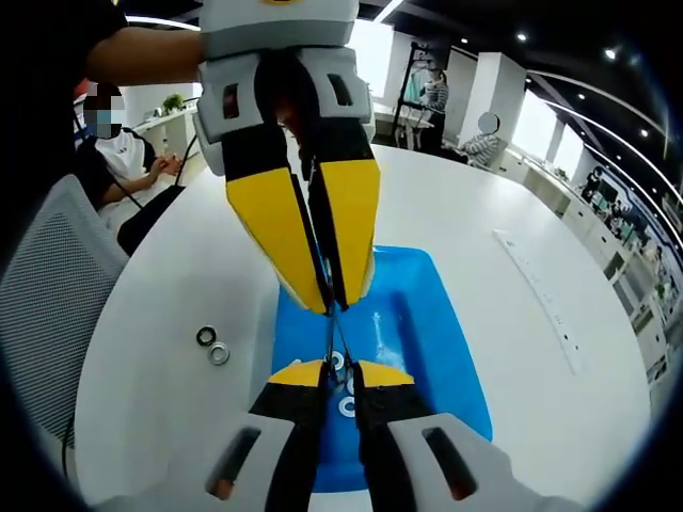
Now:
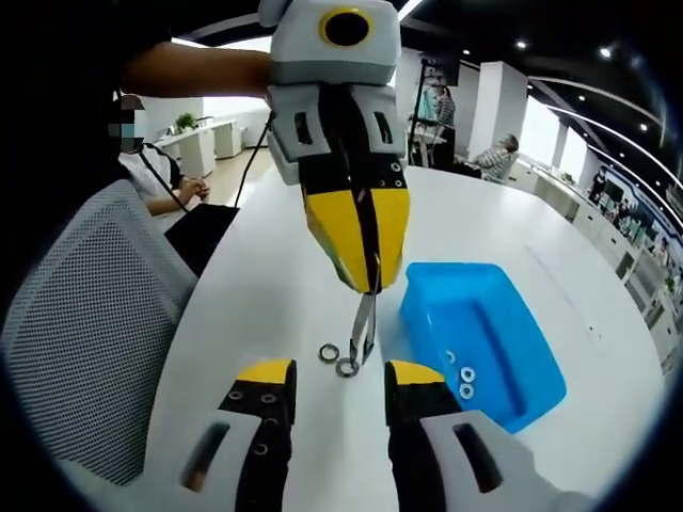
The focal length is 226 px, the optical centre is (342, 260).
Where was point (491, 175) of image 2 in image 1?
[478, 162]
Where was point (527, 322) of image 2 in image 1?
[453, 331]
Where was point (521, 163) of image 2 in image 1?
[512, 154]
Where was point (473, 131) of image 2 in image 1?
[465, 119]
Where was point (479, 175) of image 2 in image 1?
[465, 161]
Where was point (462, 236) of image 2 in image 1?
[410, 217]
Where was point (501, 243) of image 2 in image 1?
[460, 228]
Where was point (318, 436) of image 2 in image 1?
[182, 416]
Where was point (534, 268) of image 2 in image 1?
[499, 259]
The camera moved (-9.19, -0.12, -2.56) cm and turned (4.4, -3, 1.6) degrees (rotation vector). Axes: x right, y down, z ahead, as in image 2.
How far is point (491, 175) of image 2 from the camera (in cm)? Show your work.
In image 1: (478, 162)
Lens distortion: too large to triangulate
Estimated depth ≈ 170.7 cm
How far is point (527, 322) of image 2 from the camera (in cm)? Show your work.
In image 1: (453, 331)
Lens distortion: too large to triangulate
Estimated depth ≈ 15.8 cm
